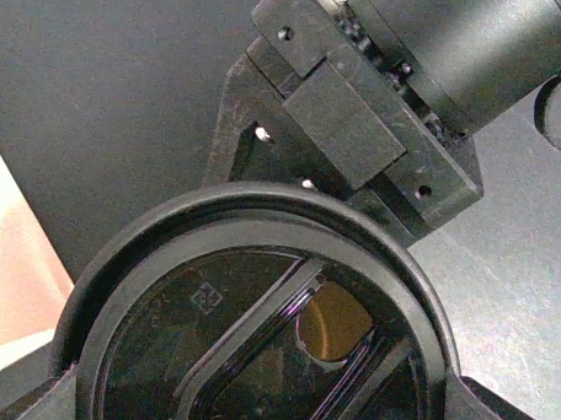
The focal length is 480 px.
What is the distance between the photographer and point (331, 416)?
91 millimetres

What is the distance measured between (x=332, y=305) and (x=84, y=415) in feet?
0.162

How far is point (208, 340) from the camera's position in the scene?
0.092 metres

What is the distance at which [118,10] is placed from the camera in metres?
0.230

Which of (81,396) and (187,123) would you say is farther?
(187,123)

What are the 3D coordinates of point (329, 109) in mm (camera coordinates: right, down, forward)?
(11, -23, 115)

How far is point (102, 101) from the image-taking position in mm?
222

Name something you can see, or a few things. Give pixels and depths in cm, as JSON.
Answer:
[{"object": "coffee cup", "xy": [149, 354], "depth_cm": 9.0}]

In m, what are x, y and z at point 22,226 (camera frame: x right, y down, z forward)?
(-0.114, 0.007, 0.208)

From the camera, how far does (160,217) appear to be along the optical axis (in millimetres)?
94

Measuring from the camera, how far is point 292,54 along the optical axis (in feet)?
0.377

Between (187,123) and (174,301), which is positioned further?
(187,123)

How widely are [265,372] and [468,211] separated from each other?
0.161m

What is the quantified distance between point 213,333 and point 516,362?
0.175 metres

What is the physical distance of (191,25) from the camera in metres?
0.231

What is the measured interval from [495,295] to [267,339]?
160 mm

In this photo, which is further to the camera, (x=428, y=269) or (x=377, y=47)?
(x=428, y=269)

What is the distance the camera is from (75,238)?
0.210 metres
